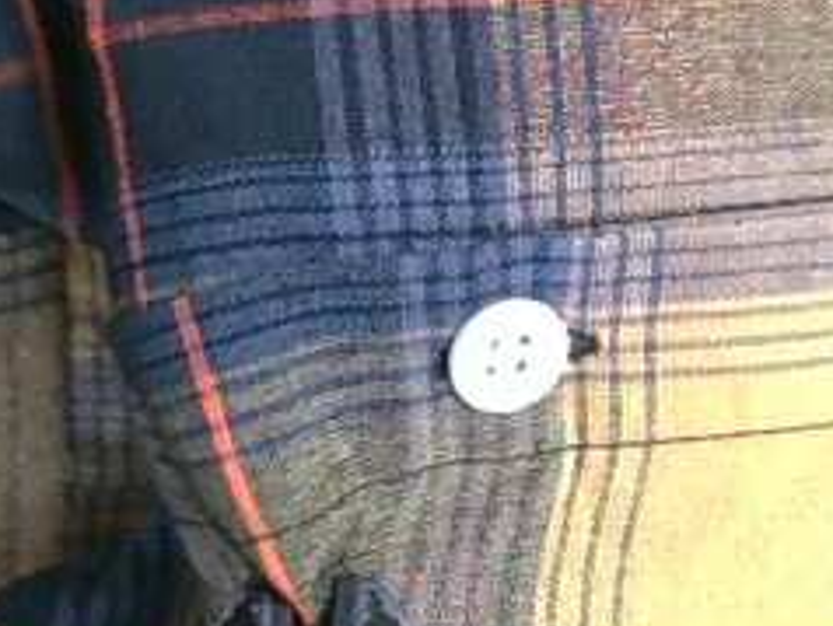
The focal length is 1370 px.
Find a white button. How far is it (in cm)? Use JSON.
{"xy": [512, 354], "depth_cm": 14.6}
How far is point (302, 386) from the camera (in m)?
0.139
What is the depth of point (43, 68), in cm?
13.7
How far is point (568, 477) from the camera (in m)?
0.151
